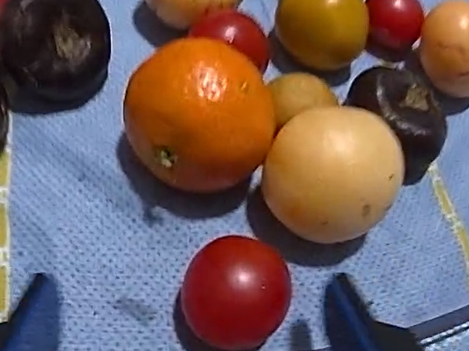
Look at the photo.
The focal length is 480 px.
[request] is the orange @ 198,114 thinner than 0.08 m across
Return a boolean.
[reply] True
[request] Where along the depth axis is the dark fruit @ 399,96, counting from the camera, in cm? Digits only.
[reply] 15.7
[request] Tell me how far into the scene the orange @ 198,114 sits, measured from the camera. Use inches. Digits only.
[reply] 5.0
